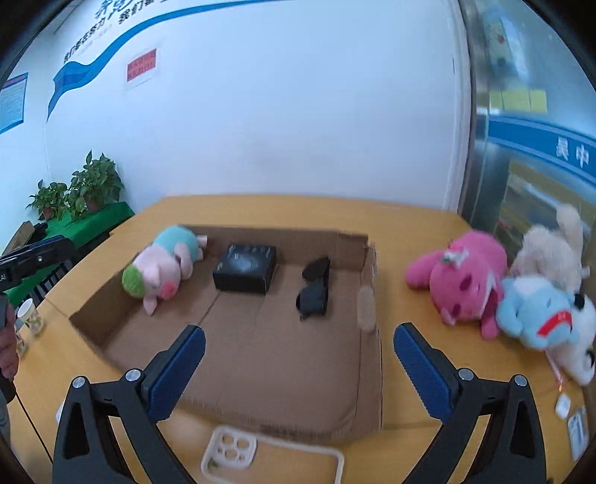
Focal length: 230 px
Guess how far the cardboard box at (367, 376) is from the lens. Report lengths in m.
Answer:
approximately 0.232m
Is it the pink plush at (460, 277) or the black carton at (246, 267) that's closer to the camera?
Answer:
the pink plush
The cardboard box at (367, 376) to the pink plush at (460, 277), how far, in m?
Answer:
approximately 0.213m
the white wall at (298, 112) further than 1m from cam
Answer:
no
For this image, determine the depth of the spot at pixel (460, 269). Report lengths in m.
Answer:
approximately 0.297m
